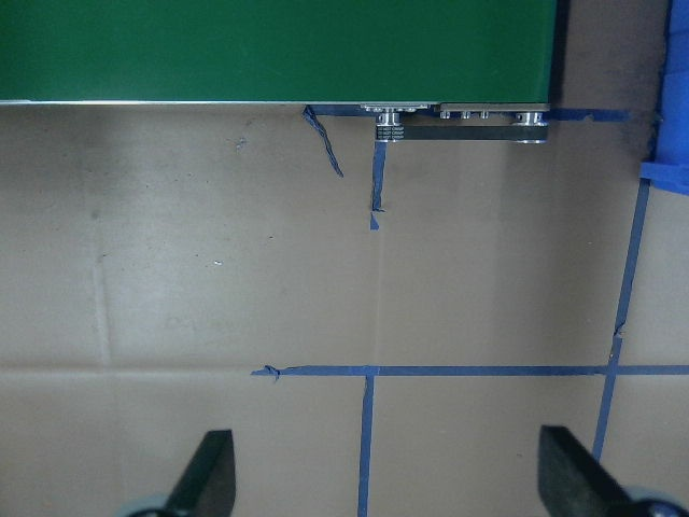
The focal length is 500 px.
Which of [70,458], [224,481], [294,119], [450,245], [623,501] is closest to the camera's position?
[623,501]

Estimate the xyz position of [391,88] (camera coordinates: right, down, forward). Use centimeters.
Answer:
(3.1, -11.8, 35.0)

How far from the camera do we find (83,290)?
1.480 feet

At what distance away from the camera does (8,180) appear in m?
0.42

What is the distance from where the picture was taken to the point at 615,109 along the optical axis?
0.43m

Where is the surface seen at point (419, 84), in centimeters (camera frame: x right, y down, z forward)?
(5.1, -12.2, 35.0)

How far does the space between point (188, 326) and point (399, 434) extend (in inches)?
9.10

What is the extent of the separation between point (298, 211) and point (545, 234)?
22.3 centimetres

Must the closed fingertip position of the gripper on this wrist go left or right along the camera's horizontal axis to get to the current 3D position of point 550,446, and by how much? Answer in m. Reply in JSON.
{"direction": "right", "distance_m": 0.044}

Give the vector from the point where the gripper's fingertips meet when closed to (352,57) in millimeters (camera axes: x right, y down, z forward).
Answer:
(-8, -196, 184)

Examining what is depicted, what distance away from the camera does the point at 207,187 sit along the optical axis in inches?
17.01

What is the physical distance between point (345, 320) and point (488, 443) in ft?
0.65

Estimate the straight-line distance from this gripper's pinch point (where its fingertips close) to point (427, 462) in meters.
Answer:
0.39

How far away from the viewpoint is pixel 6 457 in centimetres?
49.1

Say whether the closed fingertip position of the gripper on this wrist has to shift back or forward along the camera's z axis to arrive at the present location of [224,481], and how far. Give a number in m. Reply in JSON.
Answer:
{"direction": "back", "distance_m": 0.025}

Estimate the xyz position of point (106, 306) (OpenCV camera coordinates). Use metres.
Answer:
(-0.219, 0.044, 0.456)

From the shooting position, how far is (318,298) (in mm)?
461

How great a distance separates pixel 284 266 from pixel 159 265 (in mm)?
111

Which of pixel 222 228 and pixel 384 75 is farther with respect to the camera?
pixel 222 228

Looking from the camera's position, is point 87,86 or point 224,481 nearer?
point 224,481

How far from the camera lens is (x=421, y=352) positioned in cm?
47.8

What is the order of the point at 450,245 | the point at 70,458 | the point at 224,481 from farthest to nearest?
the point at 70,458 → the point at 450,245 → the point at 224,481

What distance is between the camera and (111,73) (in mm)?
340

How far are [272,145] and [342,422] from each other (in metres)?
0.27

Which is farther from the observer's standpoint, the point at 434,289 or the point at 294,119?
the point at 434,289

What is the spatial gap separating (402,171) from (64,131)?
0.29 metres

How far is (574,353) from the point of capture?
0.48m
